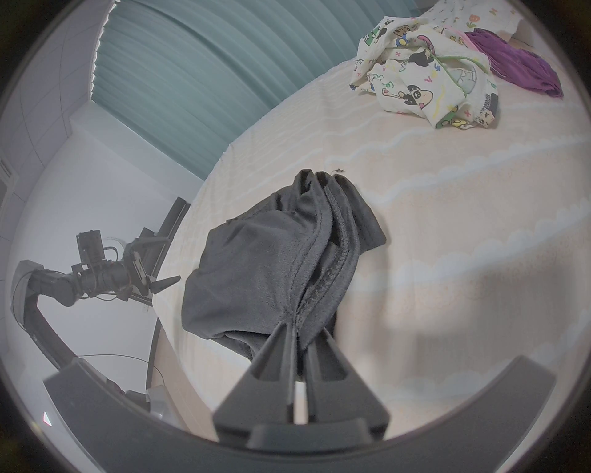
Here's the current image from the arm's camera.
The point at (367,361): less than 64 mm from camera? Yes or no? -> no
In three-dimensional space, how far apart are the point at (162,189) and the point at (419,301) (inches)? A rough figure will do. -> 109 in
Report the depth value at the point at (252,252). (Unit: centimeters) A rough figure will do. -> 18 cm
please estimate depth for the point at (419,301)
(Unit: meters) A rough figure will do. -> 0.08 m
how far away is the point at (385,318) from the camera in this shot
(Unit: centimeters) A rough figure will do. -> 9 cm
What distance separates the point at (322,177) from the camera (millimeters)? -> 169 mm
